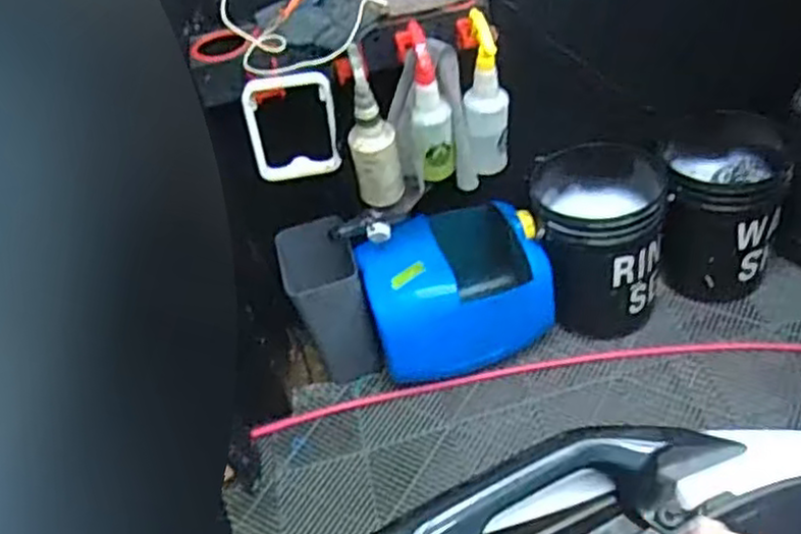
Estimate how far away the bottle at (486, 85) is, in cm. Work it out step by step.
Endpoints: (480, 10), (479, 176)
True size ~ 31.0 cm
Apparent size = sqrt((480 - 479)**2 + (176 - 10)**2) = 166 px
Focal length ~ 750 px
Depth = focal length * true size / apparent size = 750 * 31.0 / 166 = 140.1 cm
